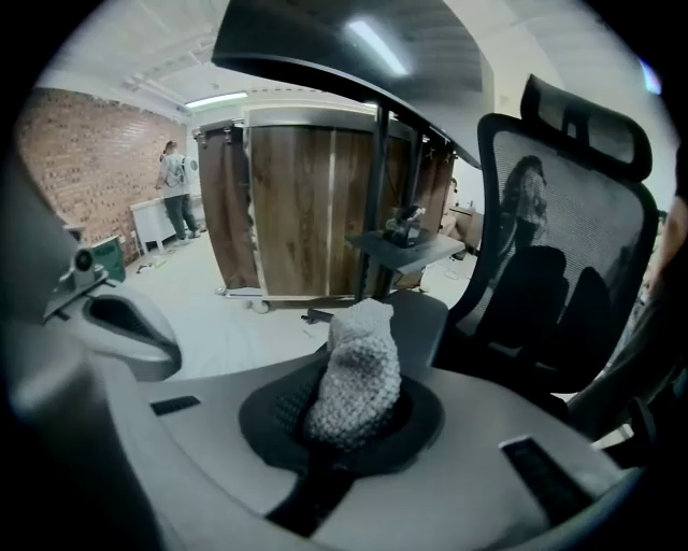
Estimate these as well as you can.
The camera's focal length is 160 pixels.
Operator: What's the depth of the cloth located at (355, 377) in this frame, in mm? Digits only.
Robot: 80
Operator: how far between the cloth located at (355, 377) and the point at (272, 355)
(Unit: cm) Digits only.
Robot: 83.1
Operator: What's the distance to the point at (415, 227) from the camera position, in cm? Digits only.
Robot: 49.0
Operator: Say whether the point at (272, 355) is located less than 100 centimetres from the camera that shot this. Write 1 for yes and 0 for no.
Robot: 1
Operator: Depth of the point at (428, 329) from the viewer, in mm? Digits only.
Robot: 149
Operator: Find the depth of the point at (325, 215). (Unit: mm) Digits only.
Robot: 741
